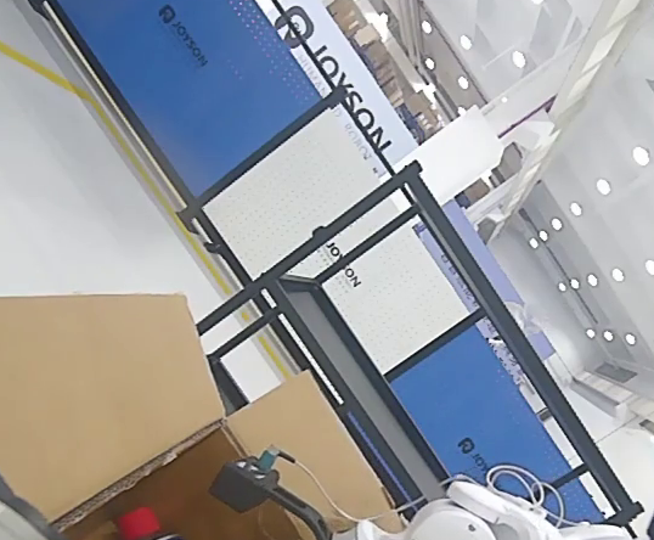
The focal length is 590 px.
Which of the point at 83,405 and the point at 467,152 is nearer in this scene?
the point at 83,405

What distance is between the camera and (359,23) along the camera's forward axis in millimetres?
6345

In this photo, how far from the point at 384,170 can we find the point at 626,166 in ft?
13.980

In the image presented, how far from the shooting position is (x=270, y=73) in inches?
134.34

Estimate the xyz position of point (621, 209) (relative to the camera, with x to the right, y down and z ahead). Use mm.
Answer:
(3253, -705, 6390)

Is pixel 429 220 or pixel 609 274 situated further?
pixel 609 274

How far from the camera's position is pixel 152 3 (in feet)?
11.685

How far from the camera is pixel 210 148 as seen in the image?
346.1cm

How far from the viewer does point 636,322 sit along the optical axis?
6344 mm

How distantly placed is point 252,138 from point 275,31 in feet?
1.807

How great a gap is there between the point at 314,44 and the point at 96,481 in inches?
134.19

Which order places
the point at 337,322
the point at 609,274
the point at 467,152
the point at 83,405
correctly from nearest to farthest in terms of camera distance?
the point at 83,405, the point at 337,322, the point at 467,152, the point at 609,274

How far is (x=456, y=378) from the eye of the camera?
3115mm

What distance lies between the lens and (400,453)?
1143 mm

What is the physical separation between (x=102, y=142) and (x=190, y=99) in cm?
54.2

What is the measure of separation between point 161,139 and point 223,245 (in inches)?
26.38

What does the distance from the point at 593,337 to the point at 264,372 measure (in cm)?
472.4

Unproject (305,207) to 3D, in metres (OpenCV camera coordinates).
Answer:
(-0.108, -0.325, 3.332)

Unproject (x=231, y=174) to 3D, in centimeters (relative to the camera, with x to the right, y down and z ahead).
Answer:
(-50.6, -49.7, 342.2)

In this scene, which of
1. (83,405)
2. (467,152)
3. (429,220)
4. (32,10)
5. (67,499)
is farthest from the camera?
(467,152)

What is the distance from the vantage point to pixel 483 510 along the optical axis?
422 mm

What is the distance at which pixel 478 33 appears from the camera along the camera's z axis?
6.637m

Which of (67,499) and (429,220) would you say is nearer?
(67,499)
